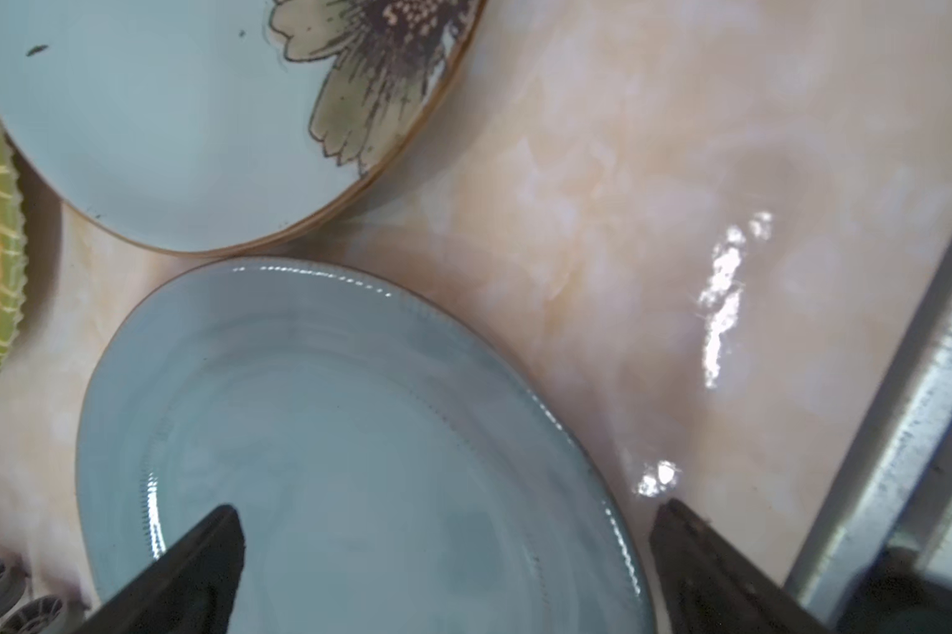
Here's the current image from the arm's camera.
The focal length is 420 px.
How much further along its pointing direction must the tool tip go to reach the level of the grey-blue plate seen at (287, 392)?
A) 5.8 cm
B) 3.6 cm
Answer:
A
need to line the fingers up with the grey-blue plate seen at (287, 392), which way, left or right?
A) left
B) right
Answer:
A
